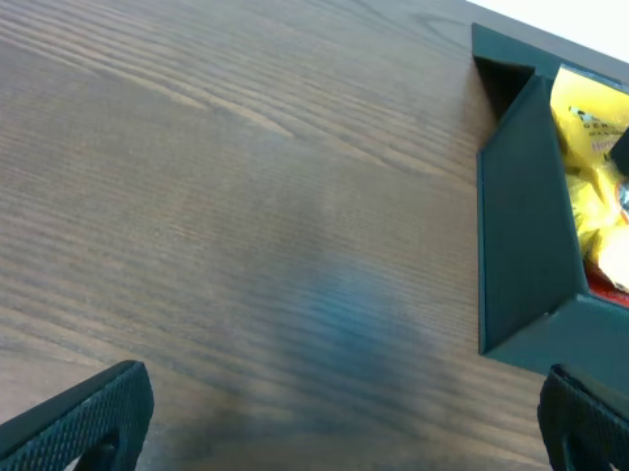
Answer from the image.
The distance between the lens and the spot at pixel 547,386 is 4 inches.
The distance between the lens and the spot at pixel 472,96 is 15 inches.
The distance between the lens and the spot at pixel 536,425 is 9 inches.
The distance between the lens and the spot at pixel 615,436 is 3 inches.
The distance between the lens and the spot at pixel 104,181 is 10 inches.
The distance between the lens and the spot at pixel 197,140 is 11 inches.
